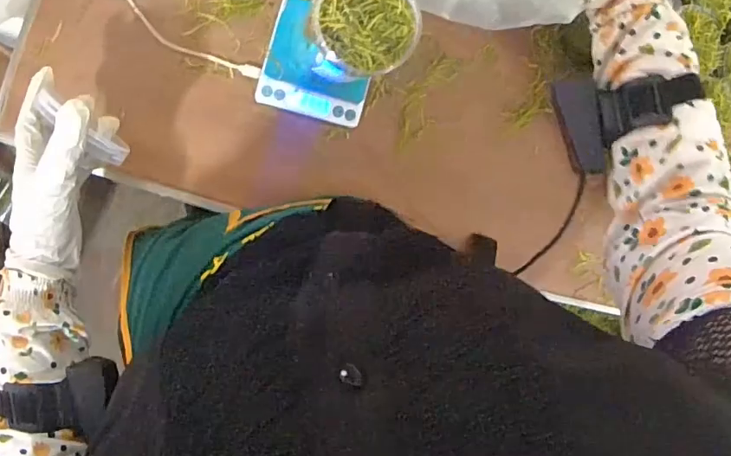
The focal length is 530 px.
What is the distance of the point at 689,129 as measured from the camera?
30.5 cm

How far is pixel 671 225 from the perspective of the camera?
12.22 inches

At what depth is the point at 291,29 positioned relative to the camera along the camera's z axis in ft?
1.560

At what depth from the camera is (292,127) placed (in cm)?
51.3

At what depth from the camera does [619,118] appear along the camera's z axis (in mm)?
342

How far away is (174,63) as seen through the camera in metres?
0.472

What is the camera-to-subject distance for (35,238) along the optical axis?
0.311 m

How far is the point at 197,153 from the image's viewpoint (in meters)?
0.497
